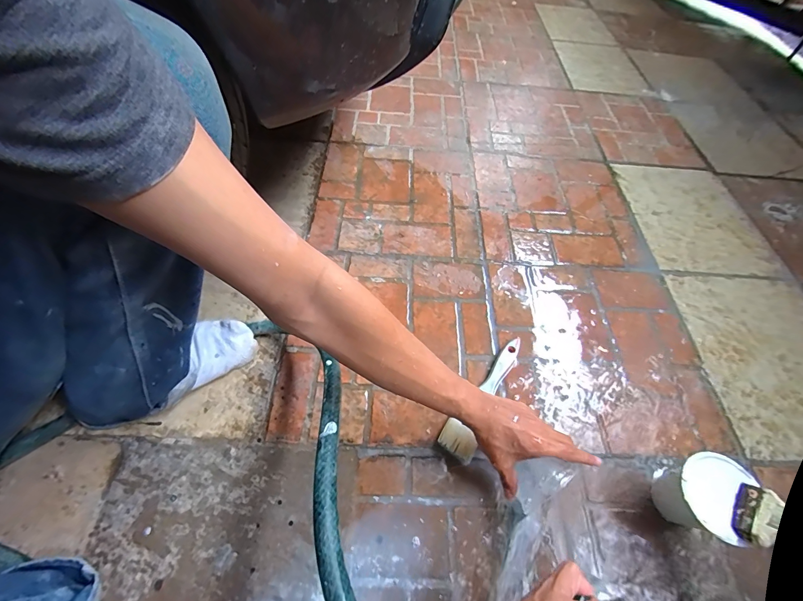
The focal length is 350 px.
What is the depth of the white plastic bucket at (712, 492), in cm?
42.8
